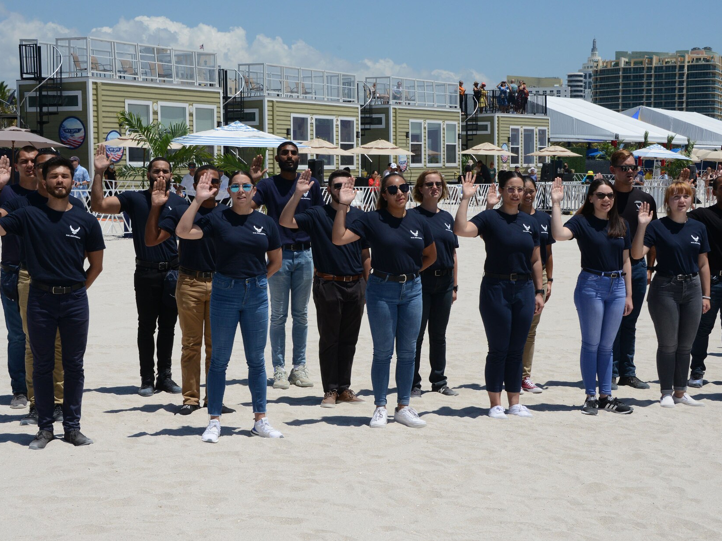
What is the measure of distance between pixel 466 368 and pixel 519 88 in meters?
32.7

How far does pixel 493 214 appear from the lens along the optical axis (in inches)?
235

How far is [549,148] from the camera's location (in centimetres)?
3627

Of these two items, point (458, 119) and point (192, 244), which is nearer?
point (192, 244)

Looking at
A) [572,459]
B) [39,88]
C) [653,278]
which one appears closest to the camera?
[572,459]

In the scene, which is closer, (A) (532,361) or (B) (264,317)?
(B) (264,317)

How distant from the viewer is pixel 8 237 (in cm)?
596

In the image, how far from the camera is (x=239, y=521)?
419 centimetres

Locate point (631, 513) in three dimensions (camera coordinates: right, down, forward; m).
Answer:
(1.42, 1.28, 4.41)

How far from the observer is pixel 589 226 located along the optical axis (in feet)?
20.1

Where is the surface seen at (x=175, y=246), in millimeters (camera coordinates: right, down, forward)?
(-1449, -186, 6652)

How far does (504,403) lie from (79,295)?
11.1 feet

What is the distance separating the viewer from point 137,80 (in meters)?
24.0

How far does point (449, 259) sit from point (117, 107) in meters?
19.1

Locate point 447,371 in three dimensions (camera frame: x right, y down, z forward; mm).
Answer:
(800, 937, 7839)

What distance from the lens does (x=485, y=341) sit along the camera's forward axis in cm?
915

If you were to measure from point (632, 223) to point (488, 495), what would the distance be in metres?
3.08

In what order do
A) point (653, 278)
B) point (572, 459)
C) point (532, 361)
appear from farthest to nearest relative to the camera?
point (532, 361) > point (653, 278) > point (572, 459)

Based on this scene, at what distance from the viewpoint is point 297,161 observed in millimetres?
6760

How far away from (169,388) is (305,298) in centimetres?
131

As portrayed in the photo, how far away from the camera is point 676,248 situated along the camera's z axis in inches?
246

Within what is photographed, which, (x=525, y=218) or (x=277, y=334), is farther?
(x=277, y=334)

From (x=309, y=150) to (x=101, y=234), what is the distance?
19.1 metres
